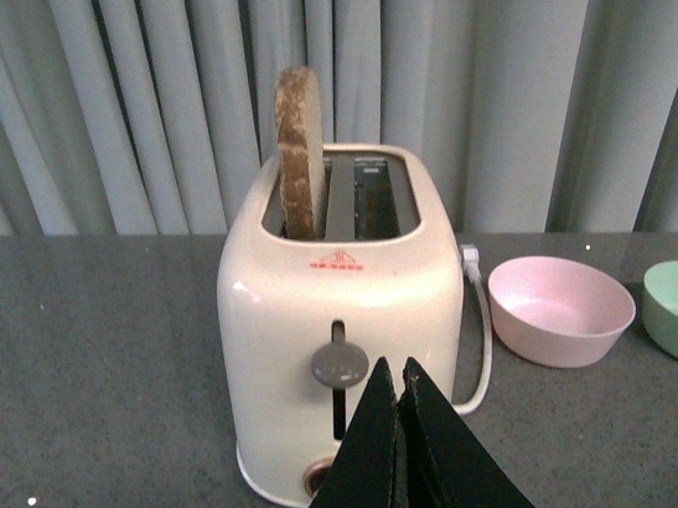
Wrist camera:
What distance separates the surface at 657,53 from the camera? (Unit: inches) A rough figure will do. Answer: 19 inches
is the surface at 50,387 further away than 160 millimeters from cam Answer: yes
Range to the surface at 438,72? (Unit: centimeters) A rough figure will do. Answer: 53 centimeters
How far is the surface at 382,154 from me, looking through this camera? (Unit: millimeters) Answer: 391 millimeters
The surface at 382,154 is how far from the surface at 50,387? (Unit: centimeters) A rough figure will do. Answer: 32 centimeters
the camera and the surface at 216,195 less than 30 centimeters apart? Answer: no
